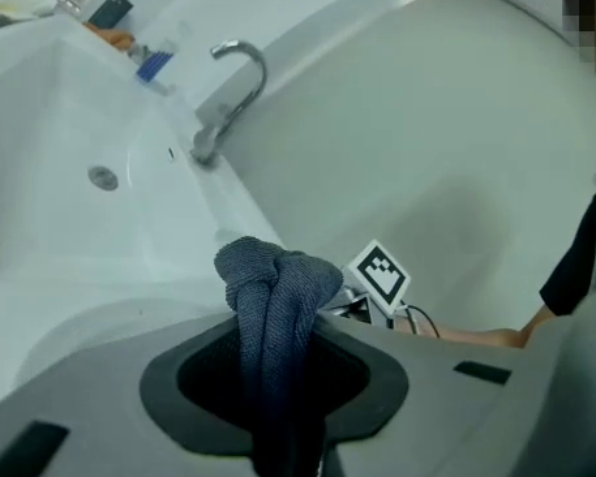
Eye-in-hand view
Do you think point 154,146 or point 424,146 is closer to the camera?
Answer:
Point 154,146
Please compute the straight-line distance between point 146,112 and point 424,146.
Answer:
821 millimetres
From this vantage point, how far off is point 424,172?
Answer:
512 millimetres
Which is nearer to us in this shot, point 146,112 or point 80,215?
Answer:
Point 80,215
